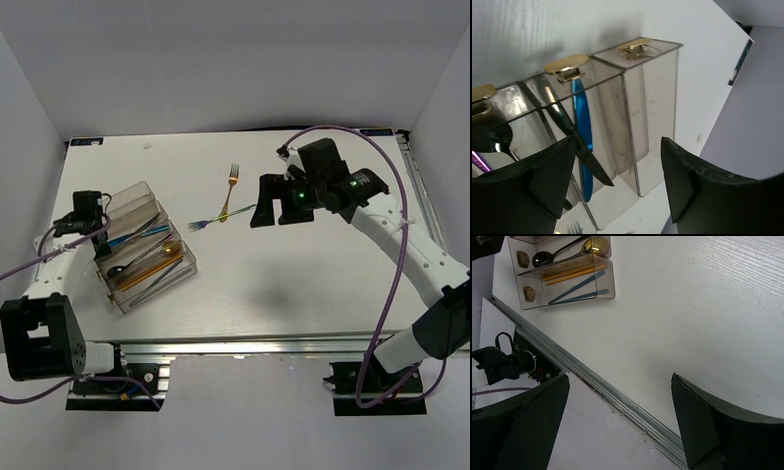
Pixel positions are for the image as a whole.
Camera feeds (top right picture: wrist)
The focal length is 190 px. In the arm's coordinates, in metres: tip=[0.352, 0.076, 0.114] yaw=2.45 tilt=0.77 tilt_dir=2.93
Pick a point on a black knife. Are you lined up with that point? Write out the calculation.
Black knife: at (596, 170)
Going straight down, the gripper lands at: (561, 97)
Gap right in the image: about 0.032 m
Gap up in the image: about -0.132 m
Image right, in the arm's axes = (cos(yaw), sin(yaw)) = (cos(2.45), sin(2.45)) = (-0.770, 0.638)
Image up, in the arm's axes = (-sin(yaw), cos(yaw)) = (-0.638, -0.770)
Move = gap right * image right + gap up * image up = 0.032 * (-0.770, 0.638) + (-0.132) * (-0.638, -0.770) = (0.060, 0.122) m
New position = tip + move = (0.352, 0.076) + (0.060, 0.122) = (0.412, 0.198) m
Distance to move = sqrt(0.060^2 + 0.122^2) = 0.136 m
Lined up (within 0.02 m)? 0.136 >= 0.02, so no
